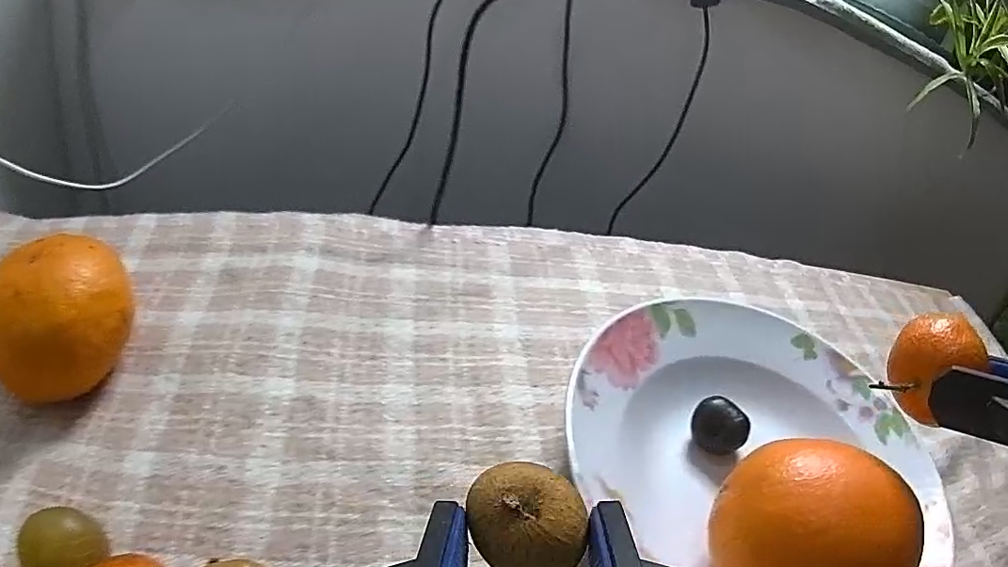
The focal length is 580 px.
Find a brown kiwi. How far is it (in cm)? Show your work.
Pixel: (526, 523)
Opposite edges: (468, 519), (586, 526)
Span in pixels = sqrt((586 - 468)**2 + (526 - 519)**2) = 118 px
Real span ~ 2.4 cm
Depth = focal length * real span / span in pixels = 580 * 2.4 / 118 = 11.8 cm
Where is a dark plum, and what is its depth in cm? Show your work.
Pixel: (720, 423)
Opposite edges: (699, 449), (737, 406)
Span in pixels = sqrt((737 - 699)**2 + (449 - 406)**2) = 57 px
Real span ~ 2.3 cm
Depth = focal length * real span / span in pixels = 580 * 2.3 / 57 = 23.4 cm
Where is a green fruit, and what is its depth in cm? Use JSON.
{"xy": [60, 545], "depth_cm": 12.1}
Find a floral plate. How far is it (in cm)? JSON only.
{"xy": [633, 347], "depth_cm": 23.3}
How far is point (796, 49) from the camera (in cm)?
39.0
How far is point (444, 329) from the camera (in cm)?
25.5
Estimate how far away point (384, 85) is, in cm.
37.5
